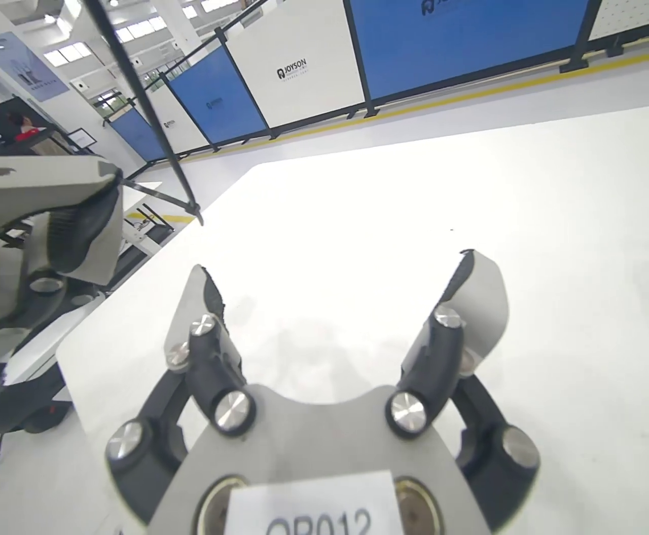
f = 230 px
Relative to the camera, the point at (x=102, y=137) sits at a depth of 3.44 m.
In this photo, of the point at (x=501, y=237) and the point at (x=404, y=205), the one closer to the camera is the point at (x=501, y=237).
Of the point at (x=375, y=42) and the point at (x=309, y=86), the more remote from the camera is the point at (x=309, y=86).
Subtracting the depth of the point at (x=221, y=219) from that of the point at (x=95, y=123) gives 2.90 m.
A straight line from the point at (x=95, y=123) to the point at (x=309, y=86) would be 3.67 m long.
